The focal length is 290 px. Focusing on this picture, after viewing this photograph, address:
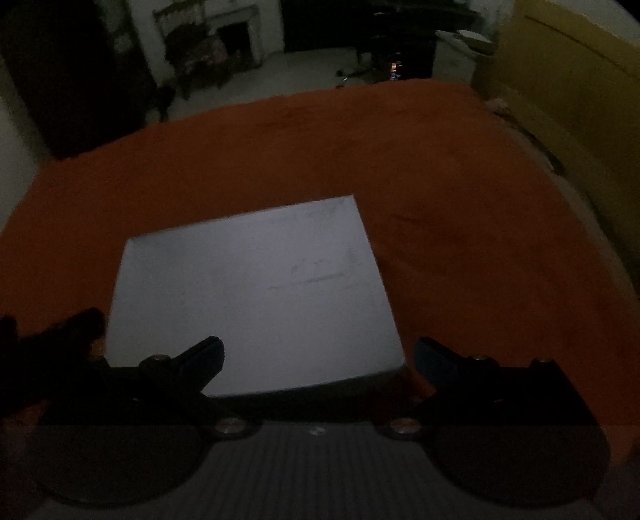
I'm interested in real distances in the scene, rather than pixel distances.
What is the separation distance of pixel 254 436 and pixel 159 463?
2.2 cm

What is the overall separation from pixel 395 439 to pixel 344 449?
0.46 inches

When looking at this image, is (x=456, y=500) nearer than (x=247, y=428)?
Yes

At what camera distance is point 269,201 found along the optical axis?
496 mm

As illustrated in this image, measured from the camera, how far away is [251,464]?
0.156 ft

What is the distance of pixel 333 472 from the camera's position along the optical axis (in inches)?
1.81

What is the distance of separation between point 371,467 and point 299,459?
0.045 ft

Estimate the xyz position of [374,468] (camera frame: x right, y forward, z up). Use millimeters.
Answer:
(12, 47, -37)

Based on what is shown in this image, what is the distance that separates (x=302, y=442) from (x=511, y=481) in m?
0.043

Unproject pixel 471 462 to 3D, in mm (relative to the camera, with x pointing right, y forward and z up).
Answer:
(31, 44, -37)

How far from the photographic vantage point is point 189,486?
4.0cm

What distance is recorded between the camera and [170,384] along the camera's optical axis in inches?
2.96

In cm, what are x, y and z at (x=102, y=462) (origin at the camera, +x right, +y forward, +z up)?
(-4.1, 3.8, -3.7)

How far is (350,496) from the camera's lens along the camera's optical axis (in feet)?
0.132

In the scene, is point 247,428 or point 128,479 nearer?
point 128,479

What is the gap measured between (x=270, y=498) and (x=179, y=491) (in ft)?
0.054

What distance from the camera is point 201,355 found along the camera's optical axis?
9.8cm

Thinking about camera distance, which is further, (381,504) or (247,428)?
(247,428)

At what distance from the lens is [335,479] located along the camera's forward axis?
0.044 metres

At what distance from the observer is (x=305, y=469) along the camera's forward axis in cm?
4.6

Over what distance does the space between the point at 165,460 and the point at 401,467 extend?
4.6cm
